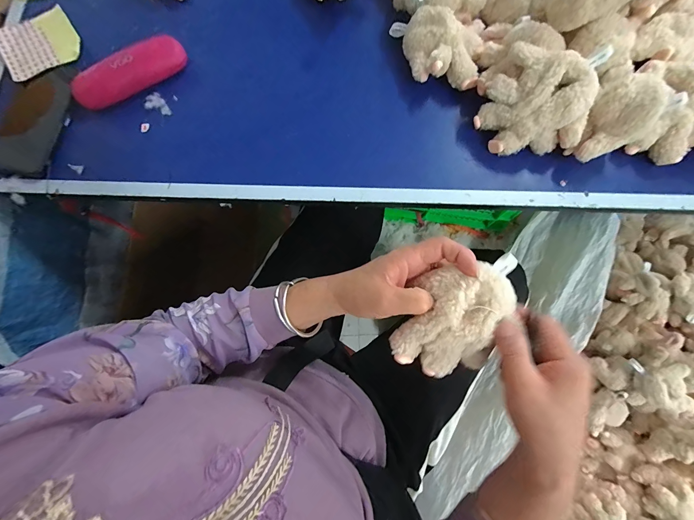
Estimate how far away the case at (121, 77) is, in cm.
41.9
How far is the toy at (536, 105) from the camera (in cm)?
36.7
